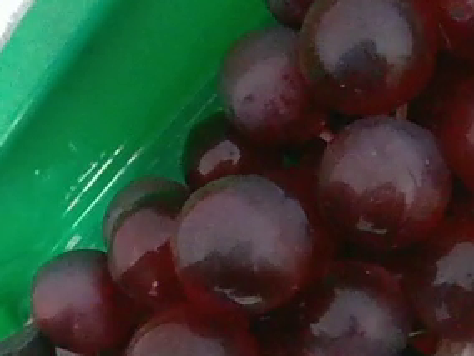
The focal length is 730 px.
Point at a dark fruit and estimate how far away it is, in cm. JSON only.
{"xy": [368, 40], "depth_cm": 10.2}
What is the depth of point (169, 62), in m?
0.146
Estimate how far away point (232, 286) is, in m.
0.104
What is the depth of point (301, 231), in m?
0.105
